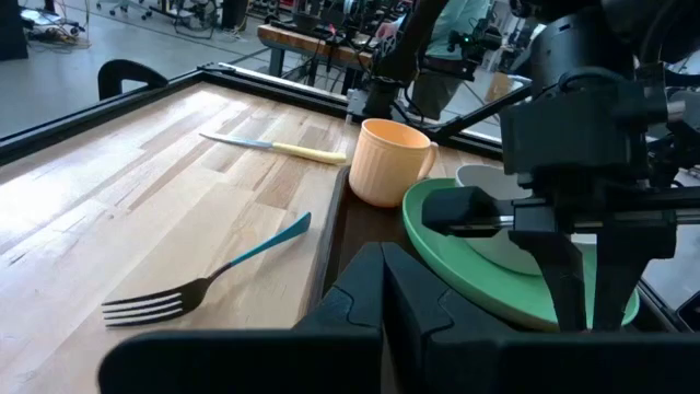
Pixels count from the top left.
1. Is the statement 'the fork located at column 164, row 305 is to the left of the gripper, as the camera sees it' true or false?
true
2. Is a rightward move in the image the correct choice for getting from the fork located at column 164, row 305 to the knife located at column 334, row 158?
yes
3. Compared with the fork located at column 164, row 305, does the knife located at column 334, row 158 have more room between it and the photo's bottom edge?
yes
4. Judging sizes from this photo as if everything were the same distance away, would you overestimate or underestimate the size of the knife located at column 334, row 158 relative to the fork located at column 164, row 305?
underestimate
